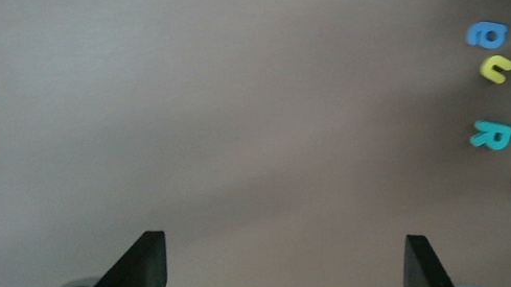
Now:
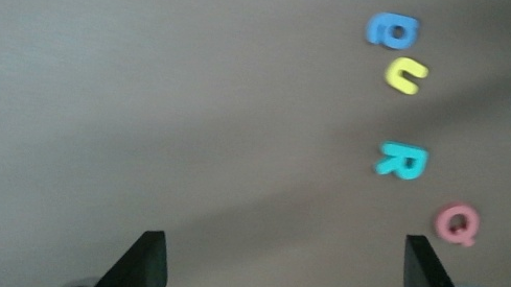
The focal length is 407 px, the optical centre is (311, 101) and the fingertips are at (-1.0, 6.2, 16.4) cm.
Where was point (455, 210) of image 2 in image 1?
out of view
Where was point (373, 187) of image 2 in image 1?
[468, 156]
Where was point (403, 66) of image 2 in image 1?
[495, 61]
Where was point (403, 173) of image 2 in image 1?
[492, 145]
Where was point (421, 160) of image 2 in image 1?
[507, 134]
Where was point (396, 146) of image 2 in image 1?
[487, 124]
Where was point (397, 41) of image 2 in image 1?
[490, 42]
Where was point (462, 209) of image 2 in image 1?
out of view
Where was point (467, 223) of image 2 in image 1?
out of view
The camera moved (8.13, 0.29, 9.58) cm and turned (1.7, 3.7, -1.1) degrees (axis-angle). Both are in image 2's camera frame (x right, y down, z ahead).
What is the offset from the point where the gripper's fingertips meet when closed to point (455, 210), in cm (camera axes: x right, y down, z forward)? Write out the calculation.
In image 1: out of view, so can't triangulate
Depth ≈ 31.6 cm
Right of the camera = (x - centre x) * depth / focal length = (455 - 311) * 31.6 / 407 = 11.2 cm
Down from the camera = (y - centre y) * depth / focal length = (210 - 101) * 31.6 / 407 = 8.5 cm
Offset = (right, down, depth) - fingertips = (11.2, 8.5, 31.6) - (-1.0, 6.2, 16.4) = (12.2, 2.3, 15.2) cm
Between the fingers? no
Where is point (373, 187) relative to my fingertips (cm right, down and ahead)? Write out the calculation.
In image 1: (468, 156)
Lens distortion: small
Corrected for the turn = (468, 156) rotated by (-1.7, -3.7, 1.1) degrees = (438, 170)
Parallax in x = 438 - 373 = 65 px
Pixels from centre = 438 - 311 = 127 px
Depth = (focal length * move right - pixels from centre * move ahead) / parallax = (407 * 8.13 - 127 * 9.58) / 65 = (3308.91 - 1216.66) / 65 = 2092.25 / 65 = 32.2 cm
Right of the camera = (x - centre x) * depth / focal length = (373 - 311) * 32.2 / 407 = 4.9 cm
Down from the camera = (y - centre y) * depth / focal length = (187 - 101) * 32.2 / 407 = 6.8 cm
Offset = (right, down, depth) - fingertips = (4.9, 6.8, 32.2) - (-1.0, 6.2, 16.4) = (5.9, 0.6, 15.8) cm
Between the fingers? no
